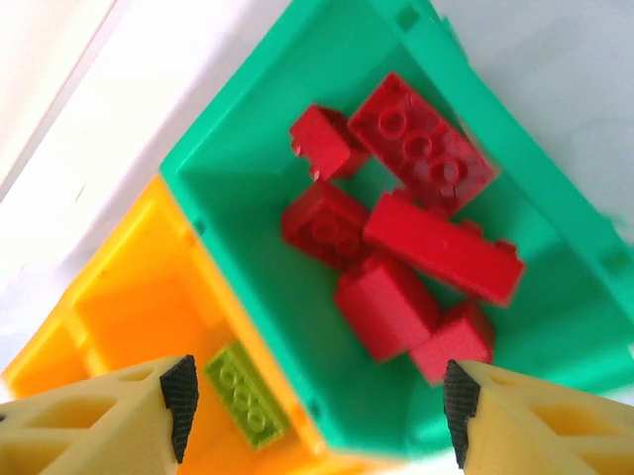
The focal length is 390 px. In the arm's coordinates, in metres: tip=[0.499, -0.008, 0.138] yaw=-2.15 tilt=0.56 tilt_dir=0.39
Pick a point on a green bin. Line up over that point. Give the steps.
Green bin: at (238, 188)
Where the gripper would land: (423, 276)
Error right in the image ~ -0.086 m
Error up in the image ~ 0.040 m
Image right, in the arm's axes = (cos(yaw), sin(yaw)) = (cos(-2.15), sin(-2.15)) = (-0.547, -0.837)
Image up, in the arm's axes = (-sin(yaw), cos(yaw)) = (0.837, -0.547)
Move = error right * image right + error up * image up = -0.086 * (-0.547, -0.837) + 0.040 * (0.837, -0.547) = (0.081, 0.050) m
Target = tip + move = (0.499, -0.008) + (0.081, 0.050) = (0.580, 0.042) m
Length of the move = sqrt(0.081**2 + 0.050**2) = 0.095 m
Lined up to begin with (within 0.02 m)? 0.095 >= 0.02, so no
